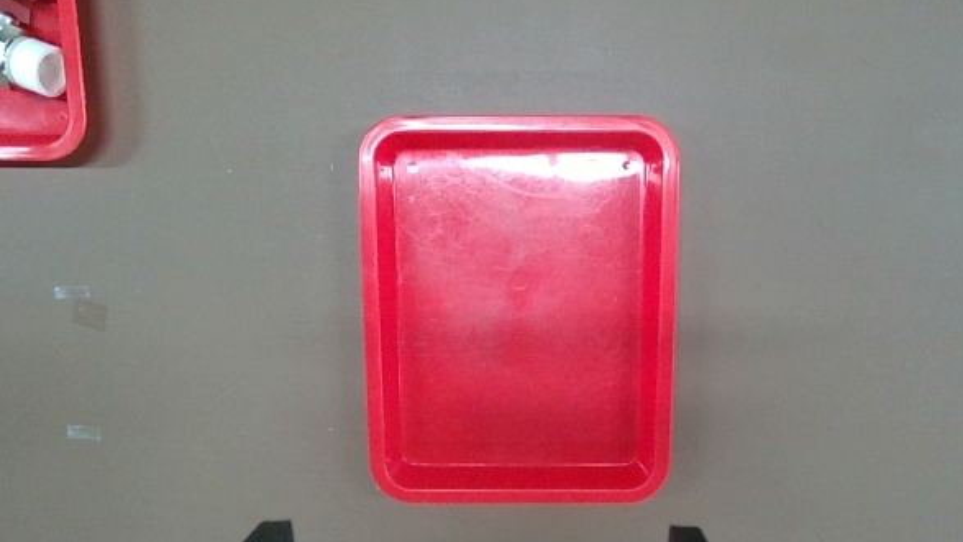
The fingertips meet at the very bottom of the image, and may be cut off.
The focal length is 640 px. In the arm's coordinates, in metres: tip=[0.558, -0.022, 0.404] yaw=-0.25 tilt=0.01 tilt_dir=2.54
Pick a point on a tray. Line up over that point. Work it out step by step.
Tray: pixel (519, 235)
Where the gripper would land: (518, 324)
Gap right in the picture ≈ 0.001 m
Gap up in the picture ≈ 0.079 m
Picture right, in the arm's axes = (cos(yaw), sin(yaw)) = (cos(-0.25), sin(-0.25)) = (0.969, -0.247)
Picture up, in the arm's axes = (-sin(yaw), cos(yaw)) = (0.247, 0.969)
Move = gap right · picture right + gap up · picture up = 0.001 · (0.969, -0.247) + 0.079 · (0.247, 0.969) = (0.020, 0.076) m
Goal = tip + move = (0.558, -0.022) + (0.020, 0.076) = (0.578, 0.054) m
Distance to move = √(0.020² + 0.076²) = 0.079 m
Already lined up (within 0.02 m)? 0.079 ≥ 0.02, so no
